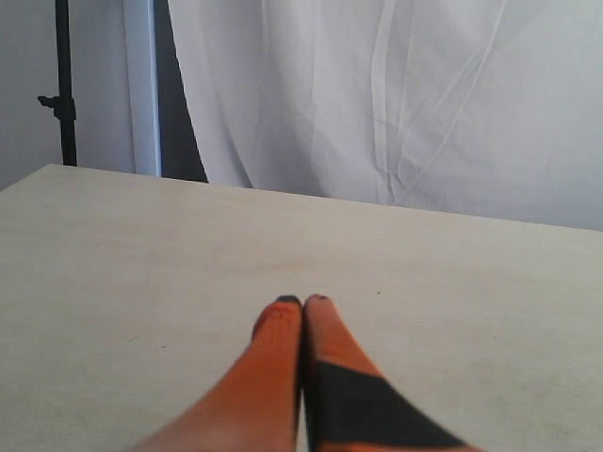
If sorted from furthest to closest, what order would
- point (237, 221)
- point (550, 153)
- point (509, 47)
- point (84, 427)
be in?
point (550, 153), point (509, 47), point (237, 221), point (84, 427)

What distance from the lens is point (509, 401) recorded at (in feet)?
1.223

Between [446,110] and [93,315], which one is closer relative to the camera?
[93,315]

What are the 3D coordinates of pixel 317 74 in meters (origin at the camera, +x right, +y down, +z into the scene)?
(0.029, -0.216, 0.771)

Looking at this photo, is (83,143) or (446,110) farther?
(83,143)

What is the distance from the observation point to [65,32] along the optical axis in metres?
0.770

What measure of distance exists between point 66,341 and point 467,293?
395mm

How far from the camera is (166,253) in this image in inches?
20.62

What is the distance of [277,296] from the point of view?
46.9 cm

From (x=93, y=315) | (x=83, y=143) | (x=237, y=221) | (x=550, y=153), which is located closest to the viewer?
(x=93, y=315)

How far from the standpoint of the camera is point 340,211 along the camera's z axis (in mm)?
667

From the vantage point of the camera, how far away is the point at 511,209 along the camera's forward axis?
858mm

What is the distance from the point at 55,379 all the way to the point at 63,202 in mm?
322

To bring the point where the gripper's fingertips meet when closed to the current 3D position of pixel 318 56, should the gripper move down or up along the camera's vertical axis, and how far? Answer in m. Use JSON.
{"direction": "up", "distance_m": 0.273}

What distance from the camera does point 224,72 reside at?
81.2 centimetres

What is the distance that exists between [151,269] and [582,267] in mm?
522

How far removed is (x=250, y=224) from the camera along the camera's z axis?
1.989 ft

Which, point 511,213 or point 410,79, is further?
point 511,213

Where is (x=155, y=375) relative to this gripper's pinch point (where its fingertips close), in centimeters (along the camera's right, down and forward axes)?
(-11.4, 10.0, 24.3)

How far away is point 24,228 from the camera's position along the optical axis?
1.798ft

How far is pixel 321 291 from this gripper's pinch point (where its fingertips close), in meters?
0.370

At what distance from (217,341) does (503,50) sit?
62.7 centimetres

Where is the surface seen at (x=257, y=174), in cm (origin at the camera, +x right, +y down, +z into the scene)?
(-8.3, -5.9, 89.6)

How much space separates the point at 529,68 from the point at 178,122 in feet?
2.550

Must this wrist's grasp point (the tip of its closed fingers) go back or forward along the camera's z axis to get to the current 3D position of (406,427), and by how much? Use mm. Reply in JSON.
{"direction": "back", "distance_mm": 55}

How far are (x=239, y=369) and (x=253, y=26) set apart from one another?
755mm

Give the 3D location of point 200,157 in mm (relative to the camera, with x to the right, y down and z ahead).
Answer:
(-188, -89, 868)
